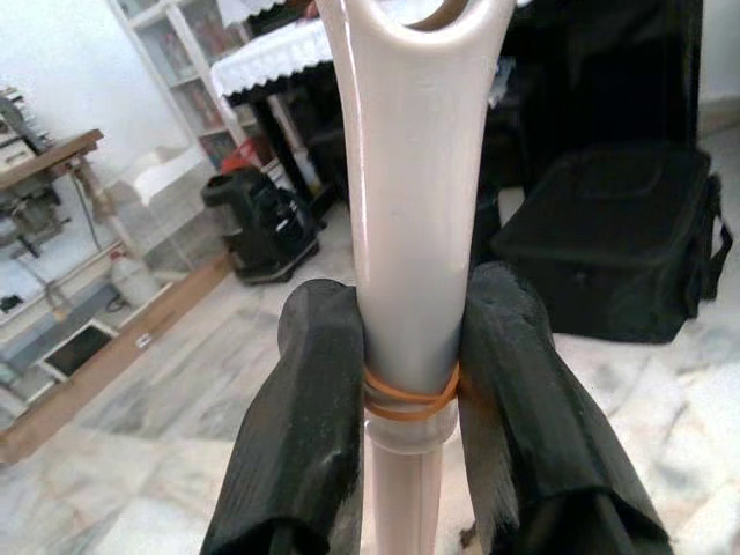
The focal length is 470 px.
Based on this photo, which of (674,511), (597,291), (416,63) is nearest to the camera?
(416,63)

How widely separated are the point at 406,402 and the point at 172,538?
1.17m

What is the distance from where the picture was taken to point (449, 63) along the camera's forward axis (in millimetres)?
62

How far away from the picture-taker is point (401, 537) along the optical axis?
0.13 m

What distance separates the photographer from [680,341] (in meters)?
0.98

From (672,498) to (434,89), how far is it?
0.94m

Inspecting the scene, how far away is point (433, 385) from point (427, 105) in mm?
51

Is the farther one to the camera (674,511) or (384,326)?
(674,511)

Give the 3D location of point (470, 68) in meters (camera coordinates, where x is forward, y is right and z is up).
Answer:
(0.065, 0.013, 0.028)

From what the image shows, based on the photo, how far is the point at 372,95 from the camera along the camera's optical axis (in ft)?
0.21

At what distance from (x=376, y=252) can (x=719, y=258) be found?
4.246 feet

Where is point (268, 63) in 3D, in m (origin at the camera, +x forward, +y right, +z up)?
(1.511, -0.344, 0.687)

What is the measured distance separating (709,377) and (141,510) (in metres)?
1.27

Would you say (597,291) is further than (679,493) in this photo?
Yes

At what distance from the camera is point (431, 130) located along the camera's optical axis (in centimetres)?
6.7

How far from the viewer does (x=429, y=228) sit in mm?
75

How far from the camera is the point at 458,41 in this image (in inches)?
2.40

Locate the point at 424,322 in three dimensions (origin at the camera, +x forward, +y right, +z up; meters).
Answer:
(0.081, 0.009, -0.008)

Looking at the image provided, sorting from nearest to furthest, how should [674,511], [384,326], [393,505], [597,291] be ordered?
[384,326] < [393,505] < [674,511] < [597,291]

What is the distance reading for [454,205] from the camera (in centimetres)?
7.6

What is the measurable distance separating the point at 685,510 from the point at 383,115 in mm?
935

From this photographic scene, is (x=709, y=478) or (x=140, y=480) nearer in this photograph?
(x=709, y=478)

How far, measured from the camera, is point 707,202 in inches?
39.64
